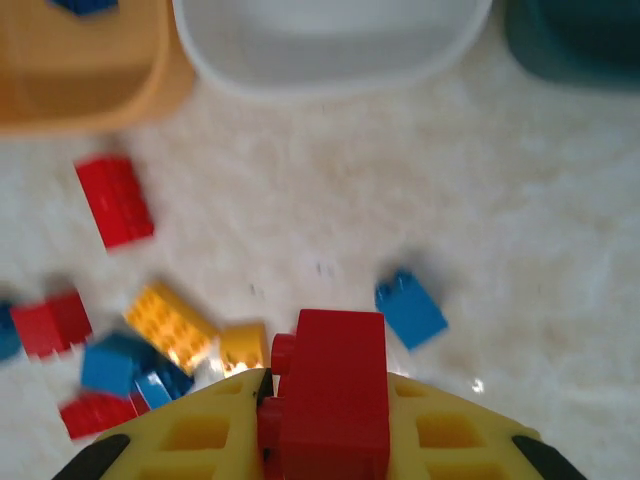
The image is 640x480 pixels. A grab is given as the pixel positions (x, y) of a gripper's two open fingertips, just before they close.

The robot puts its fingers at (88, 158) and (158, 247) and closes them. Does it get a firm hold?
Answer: No

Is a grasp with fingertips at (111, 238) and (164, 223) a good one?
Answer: Yes

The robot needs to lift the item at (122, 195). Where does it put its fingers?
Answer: [[74, 191], [186, 227]]

